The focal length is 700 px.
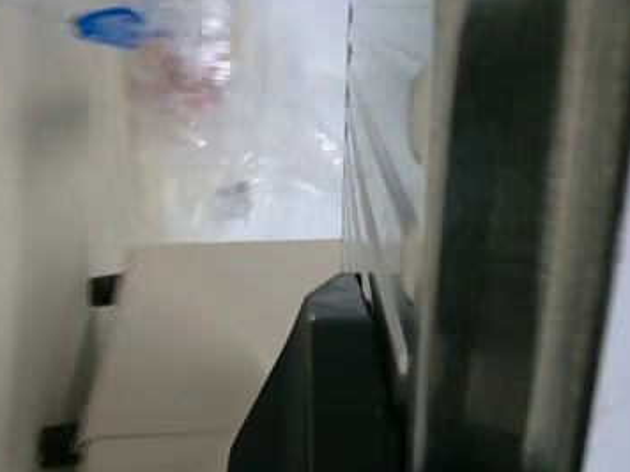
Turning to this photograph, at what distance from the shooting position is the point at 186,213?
524 millimetres

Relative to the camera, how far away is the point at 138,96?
0.490 meters

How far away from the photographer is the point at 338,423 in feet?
0.198

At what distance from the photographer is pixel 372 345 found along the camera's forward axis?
6.7 centimetres

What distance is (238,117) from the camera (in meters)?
0.513

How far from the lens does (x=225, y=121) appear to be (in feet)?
1.678
